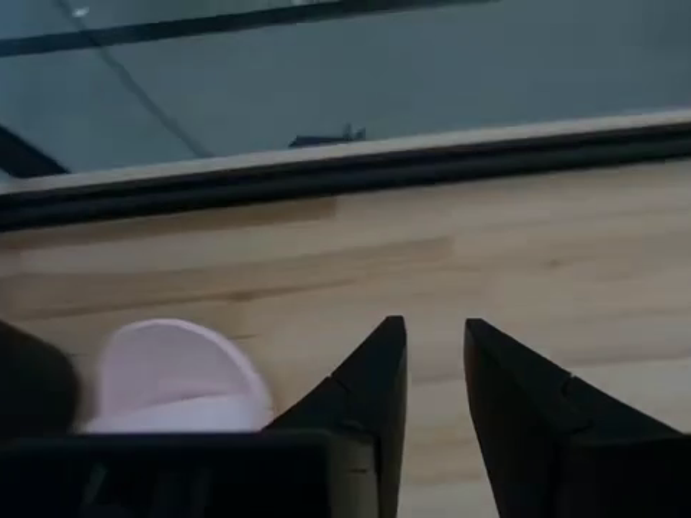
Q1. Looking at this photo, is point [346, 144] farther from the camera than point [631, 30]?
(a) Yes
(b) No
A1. b

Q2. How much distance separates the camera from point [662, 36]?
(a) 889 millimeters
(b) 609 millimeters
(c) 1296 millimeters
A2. c

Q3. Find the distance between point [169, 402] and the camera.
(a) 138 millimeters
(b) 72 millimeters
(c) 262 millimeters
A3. c

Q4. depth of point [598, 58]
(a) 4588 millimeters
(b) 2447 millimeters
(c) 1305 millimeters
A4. c

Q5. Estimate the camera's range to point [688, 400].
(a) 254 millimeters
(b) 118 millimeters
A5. a

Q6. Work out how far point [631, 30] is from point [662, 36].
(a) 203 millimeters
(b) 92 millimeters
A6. b

